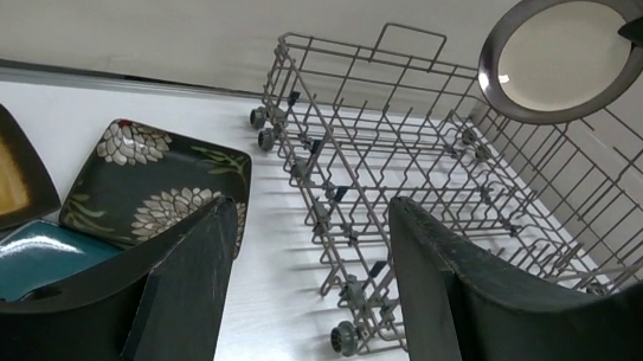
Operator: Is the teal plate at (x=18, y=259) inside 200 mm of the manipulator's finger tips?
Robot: No.
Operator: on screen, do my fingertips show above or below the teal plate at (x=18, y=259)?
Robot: Above.
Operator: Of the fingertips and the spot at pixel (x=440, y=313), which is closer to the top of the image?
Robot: The fingertips.
